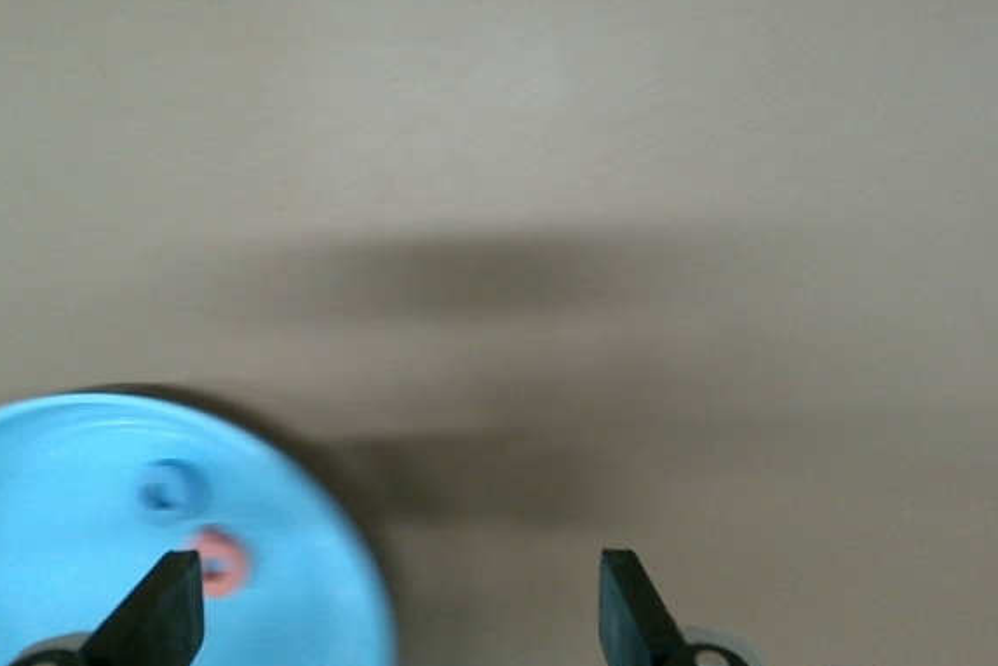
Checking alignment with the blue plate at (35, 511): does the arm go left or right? left
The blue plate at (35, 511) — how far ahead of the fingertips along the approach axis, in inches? about 3.6 inches
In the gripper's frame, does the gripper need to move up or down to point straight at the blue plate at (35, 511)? down
